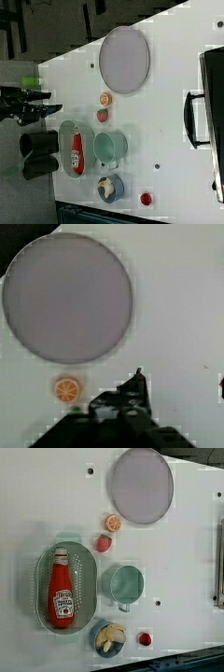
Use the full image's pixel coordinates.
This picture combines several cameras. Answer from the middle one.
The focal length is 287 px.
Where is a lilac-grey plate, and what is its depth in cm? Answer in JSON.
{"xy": [67, 298], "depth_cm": 54.6}
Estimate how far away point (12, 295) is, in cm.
53.6
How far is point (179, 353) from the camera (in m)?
0.556
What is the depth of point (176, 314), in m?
0.559
